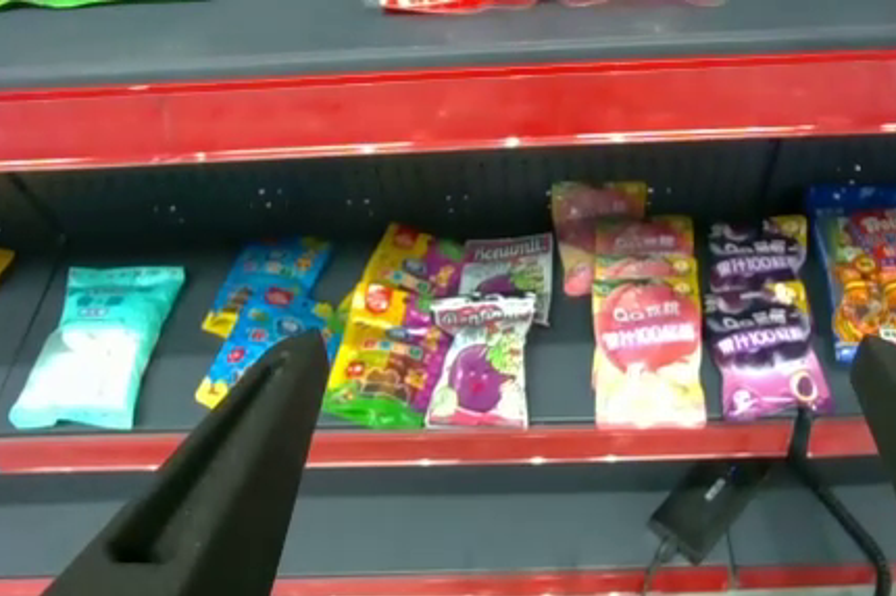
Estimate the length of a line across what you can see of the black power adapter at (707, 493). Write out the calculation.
Physical span ≈ 9.5 cm
Edges: (686, 476), (736, 517)
Span in pixels = √((736 − 686)² + (517 − 476)²) = 65 px
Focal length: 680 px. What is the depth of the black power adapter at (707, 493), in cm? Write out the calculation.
Distance from the camera = focal length × physical span ÷ span in pixels = 680 × 9.5 ÷ 65 = 99.4 cm
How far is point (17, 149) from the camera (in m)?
0.38
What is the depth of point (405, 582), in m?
1.03
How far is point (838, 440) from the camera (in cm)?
70.3
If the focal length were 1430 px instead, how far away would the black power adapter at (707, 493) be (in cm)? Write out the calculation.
Distance from the camera = focal length × physical span ÷ span in pixels = 1430 × 9.5 ÷ 65 = 209.0 cm
